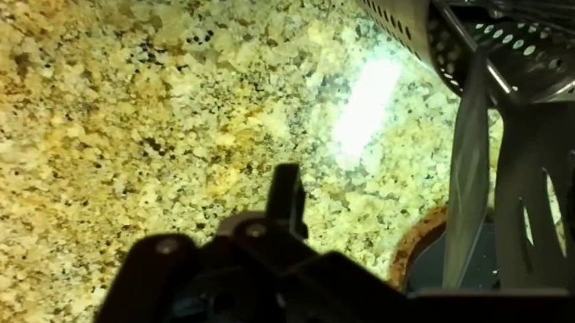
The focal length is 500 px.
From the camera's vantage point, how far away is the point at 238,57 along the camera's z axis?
424mm

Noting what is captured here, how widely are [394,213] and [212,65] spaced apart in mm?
243

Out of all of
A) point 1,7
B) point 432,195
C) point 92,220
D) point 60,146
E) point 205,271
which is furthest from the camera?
point 432,195

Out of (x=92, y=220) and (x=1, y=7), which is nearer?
(x=1, y=7)

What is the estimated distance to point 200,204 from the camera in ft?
1.604

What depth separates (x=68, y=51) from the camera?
0.409 m

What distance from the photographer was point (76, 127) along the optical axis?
0.439 metres

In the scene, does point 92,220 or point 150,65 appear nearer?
point 150,65

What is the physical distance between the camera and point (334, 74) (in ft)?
1.443

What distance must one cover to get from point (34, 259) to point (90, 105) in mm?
168

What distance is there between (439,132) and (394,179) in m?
0.066

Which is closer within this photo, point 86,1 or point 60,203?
point 86,1

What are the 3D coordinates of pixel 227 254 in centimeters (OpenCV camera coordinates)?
(-1.3, 2.1, 11.7)

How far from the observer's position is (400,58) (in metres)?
0.439

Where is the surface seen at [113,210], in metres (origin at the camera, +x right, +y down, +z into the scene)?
(-0.159, 0.045, 0.482)

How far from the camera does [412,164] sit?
49.4 cm

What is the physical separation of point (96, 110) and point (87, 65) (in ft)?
0.129

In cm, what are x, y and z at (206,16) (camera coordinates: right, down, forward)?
(-6.5, -11.7, 40.5)

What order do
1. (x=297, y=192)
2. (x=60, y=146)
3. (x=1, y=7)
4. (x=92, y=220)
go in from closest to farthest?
(x=297, y=192) < (x=1, y=7) < (x=60, y=146) < (x=92, y=220)

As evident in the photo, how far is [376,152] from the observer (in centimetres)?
48.3

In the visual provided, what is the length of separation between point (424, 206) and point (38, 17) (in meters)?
0.390

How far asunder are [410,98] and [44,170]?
1.085ft

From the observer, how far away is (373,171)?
493mm
